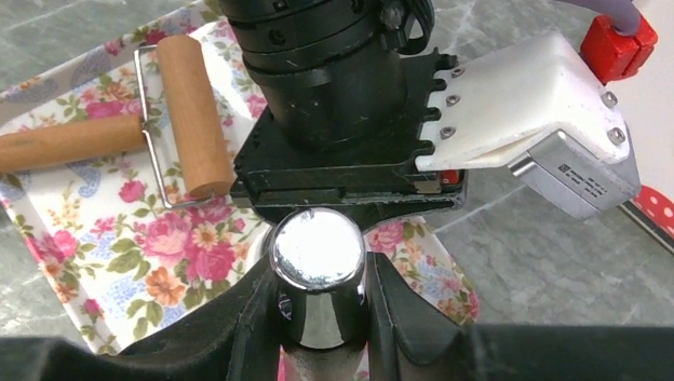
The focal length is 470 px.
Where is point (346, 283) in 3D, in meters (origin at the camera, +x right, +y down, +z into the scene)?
(0.002, 0.021, 0.107)

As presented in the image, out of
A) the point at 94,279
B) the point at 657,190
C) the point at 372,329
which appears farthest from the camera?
the point at 657,190

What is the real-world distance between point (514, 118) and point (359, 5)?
64mm

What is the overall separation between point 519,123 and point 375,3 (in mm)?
63

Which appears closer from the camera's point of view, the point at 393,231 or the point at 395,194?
the point at 395,194

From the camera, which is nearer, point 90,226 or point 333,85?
point 333,85

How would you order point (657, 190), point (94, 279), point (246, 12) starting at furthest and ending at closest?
1. point (657, 190)
2. point (94, 279)
3. point (246, 12)

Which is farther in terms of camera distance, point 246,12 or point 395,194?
point 395,194

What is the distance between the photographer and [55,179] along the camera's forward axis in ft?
0.995

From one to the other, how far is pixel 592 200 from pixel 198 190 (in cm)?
21.8

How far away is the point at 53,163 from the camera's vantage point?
294 mm

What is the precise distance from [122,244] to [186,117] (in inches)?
3.56

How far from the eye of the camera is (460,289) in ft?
1.050

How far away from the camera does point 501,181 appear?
1.151 ft

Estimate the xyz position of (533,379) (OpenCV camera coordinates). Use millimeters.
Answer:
(13, 13, 31)

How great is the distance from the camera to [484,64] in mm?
188

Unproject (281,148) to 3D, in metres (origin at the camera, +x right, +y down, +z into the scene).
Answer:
(-0.024, -0.018, 0.201)

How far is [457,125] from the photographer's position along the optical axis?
0.566ft

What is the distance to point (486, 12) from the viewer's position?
0.390m

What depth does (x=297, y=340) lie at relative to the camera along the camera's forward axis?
119 millimetres

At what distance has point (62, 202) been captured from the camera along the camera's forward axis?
30.0 cm

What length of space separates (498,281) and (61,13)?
1.198 ft

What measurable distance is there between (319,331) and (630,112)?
0.375 meters
